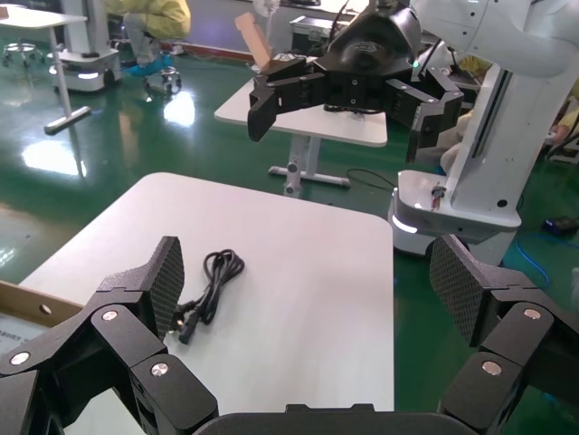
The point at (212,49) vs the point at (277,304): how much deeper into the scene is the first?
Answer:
4.8 metres
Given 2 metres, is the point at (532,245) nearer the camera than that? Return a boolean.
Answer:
false
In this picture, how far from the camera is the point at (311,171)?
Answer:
2.8 metres
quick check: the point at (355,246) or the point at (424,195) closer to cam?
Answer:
the point at (355,246)
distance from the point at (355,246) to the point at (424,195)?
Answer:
1.4 metres
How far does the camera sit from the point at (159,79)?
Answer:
4.0 metres
